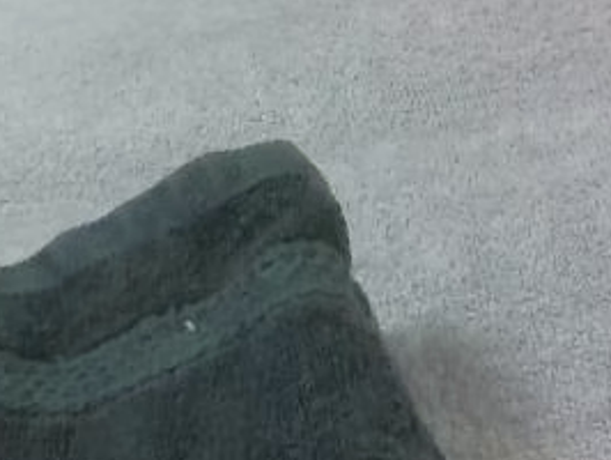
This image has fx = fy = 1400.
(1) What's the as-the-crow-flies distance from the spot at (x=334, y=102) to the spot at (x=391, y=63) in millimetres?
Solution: approximately 28mm
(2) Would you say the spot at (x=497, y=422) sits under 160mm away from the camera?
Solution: no
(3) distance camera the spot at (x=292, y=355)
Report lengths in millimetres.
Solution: approximately 336mm
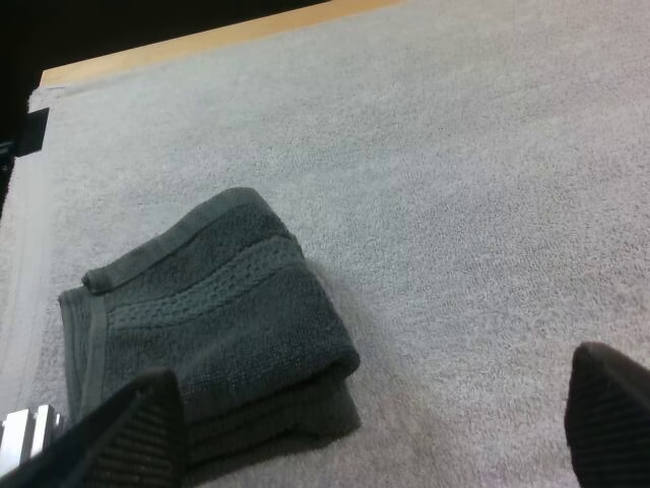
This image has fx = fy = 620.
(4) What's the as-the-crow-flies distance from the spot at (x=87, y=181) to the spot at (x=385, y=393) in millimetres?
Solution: approximately 333mm
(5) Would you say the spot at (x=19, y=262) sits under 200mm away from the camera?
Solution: no
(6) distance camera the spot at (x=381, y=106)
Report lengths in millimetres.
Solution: approximately 536mm
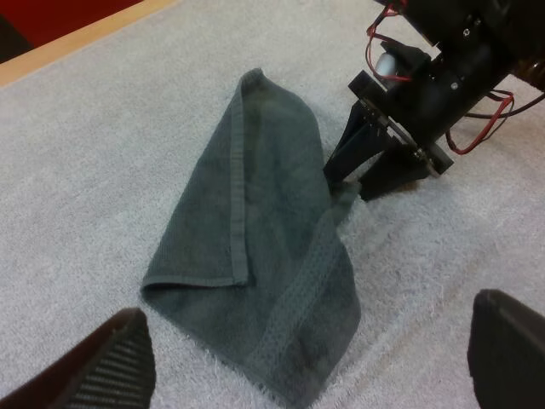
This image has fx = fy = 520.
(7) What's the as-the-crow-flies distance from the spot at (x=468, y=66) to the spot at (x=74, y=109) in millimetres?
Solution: approximately 412mm
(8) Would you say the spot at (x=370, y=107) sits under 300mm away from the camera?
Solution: no
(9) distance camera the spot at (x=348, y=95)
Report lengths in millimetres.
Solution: approximately 612mm
